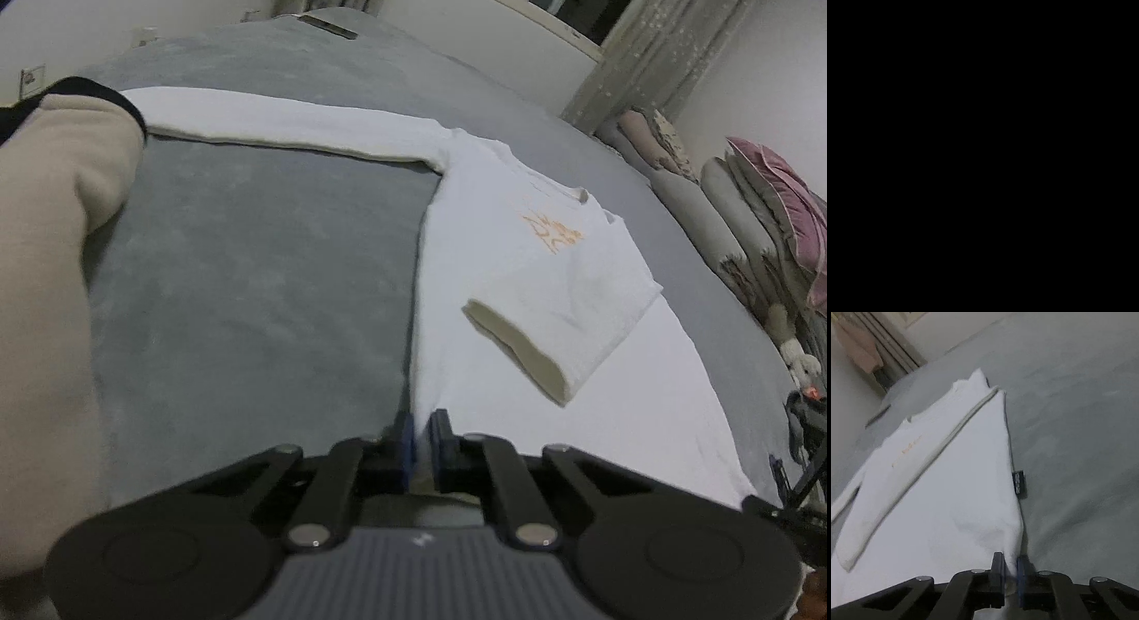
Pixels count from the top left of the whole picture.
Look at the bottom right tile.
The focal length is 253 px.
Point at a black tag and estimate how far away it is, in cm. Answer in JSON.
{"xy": [1019, 482], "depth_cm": 21.3}
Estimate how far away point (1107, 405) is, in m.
0.226
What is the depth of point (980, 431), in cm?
31.8
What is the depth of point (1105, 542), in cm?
14.7
